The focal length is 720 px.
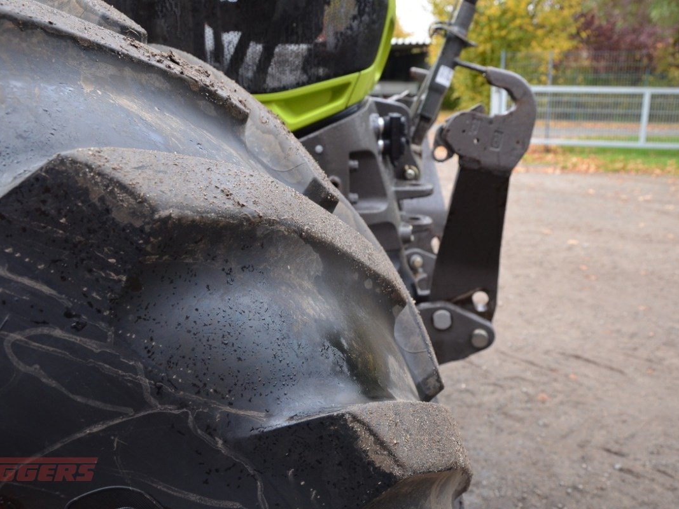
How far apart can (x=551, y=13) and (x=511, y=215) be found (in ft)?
36.9

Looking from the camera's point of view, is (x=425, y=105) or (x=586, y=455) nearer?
(x=586, y=455)

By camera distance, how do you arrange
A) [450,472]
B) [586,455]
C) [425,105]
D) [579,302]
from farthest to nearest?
[579,302]
[425,105]
[586,455]
[450,472]

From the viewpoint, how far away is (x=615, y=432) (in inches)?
132

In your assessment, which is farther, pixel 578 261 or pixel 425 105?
pixel 578 261

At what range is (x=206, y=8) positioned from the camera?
1.86 meters

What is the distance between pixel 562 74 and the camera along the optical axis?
1535cm

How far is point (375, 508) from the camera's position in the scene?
0.87m

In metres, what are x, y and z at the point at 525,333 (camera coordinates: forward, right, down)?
(4.68, 1.20, 0.51)

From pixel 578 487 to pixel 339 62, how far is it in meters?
1.93

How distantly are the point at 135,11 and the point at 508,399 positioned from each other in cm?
275

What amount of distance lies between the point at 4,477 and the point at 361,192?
1873mm

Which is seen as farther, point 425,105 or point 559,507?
point 425,105

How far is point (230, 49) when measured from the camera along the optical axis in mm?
1960

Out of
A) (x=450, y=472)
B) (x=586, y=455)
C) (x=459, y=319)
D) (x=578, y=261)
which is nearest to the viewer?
(x=450, y=472)

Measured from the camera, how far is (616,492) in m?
2.88

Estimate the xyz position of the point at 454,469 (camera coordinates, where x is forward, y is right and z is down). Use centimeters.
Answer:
(99, 16, 29)

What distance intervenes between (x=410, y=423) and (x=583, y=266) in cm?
565

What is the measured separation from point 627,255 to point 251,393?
629cm

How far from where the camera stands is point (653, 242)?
22.7 feet

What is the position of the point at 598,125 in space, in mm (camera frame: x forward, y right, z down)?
(14159, 5044, -2522)

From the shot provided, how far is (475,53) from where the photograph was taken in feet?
55.1

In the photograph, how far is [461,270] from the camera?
2575 mm
